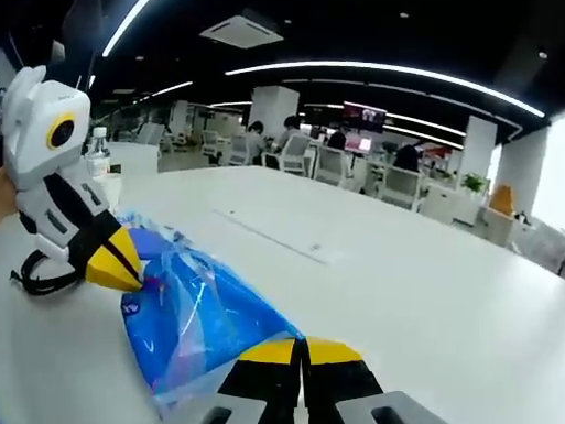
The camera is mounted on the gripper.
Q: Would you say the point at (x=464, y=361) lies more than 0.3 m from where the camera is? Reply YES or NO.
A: NO
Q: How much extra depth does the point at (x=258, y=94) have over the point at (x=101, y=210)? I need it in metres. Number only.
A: 4.70
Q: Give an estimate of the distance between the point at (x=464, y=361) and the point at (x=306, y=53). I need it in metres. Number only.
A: 4.50
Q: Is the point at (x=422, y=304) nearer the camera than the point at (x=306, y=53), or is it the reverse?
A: point at (x=422, y=304)
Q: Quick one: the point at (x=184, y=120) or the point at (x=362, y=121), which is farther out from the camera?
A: point at (x=184, y=120)
